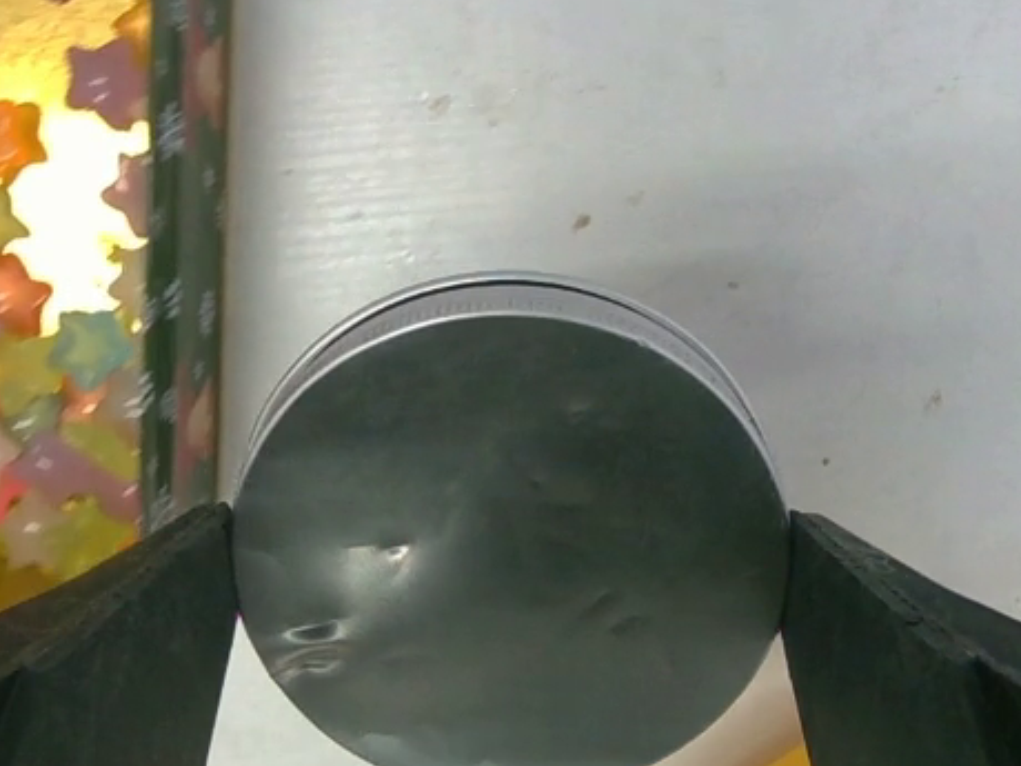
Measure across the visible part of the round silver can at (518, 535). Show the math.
Actual size ≈ 7.7 cm
Opposite edges: (236, 535), (786, 535)
Apparent size = 786 - 236 = 550 px
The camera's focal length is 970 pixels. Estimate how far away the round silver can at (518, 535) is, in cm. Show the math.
Distance from the camera = focal length * actual size / apparent size = 970 * 7.7 / 550 = 13.6 cm
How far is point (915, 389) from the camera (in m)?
0.258
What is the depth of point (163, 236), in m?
0.196
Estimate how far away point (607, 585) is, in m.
0.135
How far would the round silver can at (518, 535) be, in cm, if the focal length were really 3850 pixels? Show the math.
Distance from the camera = focal length * actual size / apparent size = 3850 * 7.7 / 550 = 53.9 cm
